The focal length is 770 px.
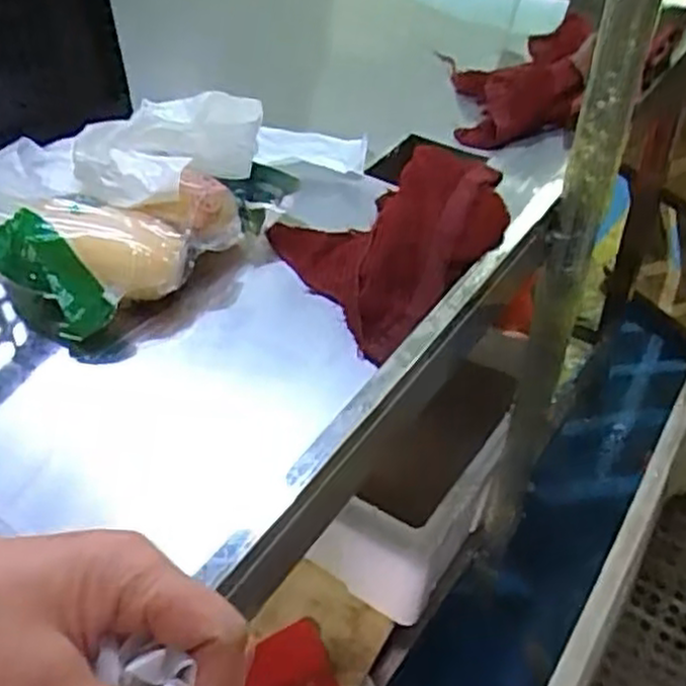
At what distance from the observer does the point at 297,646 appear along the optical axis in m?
1.007

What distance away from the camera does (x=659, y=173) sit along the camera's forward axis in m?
1.244

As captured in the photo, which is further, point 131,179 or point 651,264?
point 651,264

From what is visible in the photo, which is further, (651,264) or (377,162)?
(651,264)

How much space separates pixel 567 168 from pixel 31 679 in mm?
612

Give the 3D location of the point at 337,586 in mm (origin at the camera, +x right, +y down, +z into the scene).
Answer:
(-8, 336, 1057)

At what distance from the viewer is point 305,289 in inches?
26.72

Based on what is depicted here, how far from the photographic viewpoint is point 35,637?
0.769 ft

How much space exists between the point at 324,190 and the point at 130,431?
1.022 ft

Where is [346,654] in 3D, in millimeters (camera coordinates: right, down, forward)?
(5, 409, 1006)

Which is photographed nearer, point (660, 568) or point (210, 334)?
point (210, 334)

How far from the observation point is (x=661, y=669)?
890mm

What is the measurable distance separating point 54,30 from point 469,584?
100.5cm

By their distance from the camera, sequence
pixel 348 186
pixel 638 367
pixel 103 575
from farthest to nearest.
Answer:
pixel 638 367 → pixel 348 186 → pixel 103 575

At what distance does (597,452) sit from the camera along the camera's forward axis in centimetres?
147.5

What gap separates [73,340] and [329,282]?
22.6cm

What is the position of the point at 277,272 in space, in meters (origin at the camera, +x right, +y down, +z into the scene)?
(-0.059, -0.064, 0.698)

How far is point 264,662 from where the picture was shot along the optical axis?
996 millimetres

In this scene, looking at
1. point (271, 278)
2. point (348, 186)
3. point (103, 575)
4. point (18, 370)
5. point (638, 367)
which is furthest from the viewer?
point (638, 367)

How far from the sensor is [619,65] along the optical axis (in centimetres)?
60.9

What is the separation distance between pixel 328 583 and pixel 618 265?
779 mm

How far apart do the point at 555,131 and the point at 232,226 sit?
380 millimetres

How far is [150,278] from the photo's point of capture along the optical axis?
2.144ft
